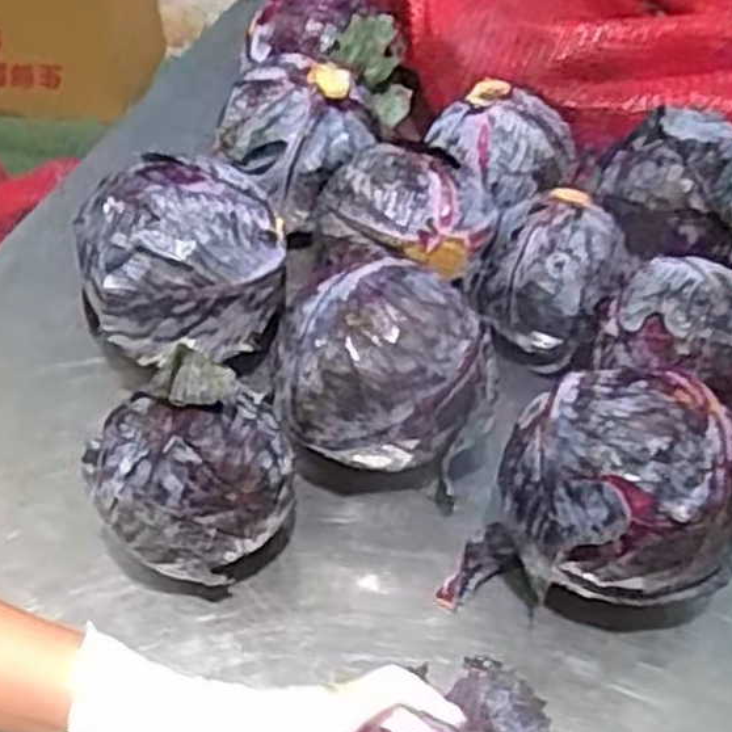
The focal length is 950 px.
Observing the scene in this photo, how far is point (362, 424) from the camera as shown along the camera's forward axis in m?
0.591

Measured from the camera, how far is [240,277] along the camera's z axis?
25.70 inches

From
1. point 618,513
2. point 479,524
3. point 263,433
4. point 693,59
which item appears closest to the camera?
point 618,513

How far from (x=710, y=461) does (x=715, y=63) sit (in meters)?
0.439

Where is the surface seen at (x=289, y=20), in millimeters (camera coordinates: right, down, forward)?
(-72, -309, 901)

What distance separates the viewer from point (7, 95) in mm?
2286

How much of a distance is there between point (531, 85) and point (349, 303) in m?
0.329

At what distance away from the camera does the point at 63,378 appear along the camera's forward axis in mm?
729

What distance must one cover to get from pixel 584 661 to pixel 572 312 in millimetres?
248

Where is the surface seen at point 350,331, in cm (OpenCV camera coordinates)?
(-1.0, -2.0, 58.5)

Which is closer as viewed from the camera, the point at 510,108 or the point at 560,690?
the point at 560,690

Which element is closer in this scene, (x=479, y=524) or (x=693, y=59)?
(x=479, y=524)

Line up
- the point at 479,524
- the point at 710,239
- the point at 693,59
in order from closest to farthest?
the point at 479,524 → the point at 710,239 → the point at 693,59

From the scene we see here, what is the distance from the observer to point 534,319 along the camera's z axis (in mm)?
708

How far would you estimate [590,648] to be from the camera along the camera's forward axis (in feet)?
1.889

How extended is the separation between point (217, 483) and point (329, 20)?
513 millimetres

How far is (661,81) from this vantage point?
2.789 ft

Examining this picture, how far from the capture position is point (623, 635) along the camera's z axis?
584 millimetres

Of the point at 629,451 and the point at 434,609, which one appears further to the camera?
the point at 434,609

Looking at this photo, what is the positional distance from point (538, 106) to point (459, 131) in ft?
0.203

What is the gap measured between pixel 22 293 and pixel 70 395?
13.0cm

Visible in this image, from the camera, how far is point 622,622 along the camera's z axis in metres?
0.589

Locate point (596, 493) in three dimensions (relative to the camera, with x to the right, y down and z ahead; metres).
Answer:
(0.121, 0.069, 0.517)
